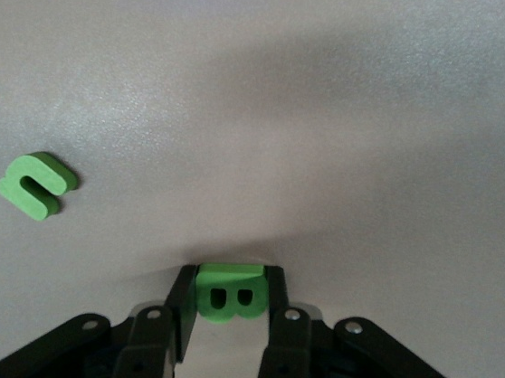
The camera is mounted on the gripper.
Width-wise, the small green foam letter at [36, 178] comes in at 2.2cm.
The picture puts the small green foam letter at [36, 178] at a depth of 14.2cm.
